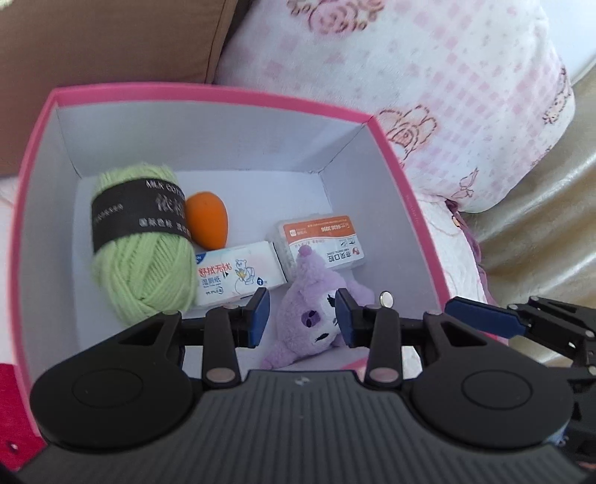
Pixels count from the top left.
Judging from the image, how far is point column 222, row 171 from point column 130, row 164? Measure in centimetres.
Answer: 9.7 cm.
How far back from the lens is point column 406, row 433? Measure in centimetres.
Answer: 4.1 cm.
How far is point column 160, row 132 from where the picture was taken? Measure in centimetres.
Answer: 19.6 cm.
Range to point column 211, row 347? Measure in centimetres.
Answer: 7.1 cm.
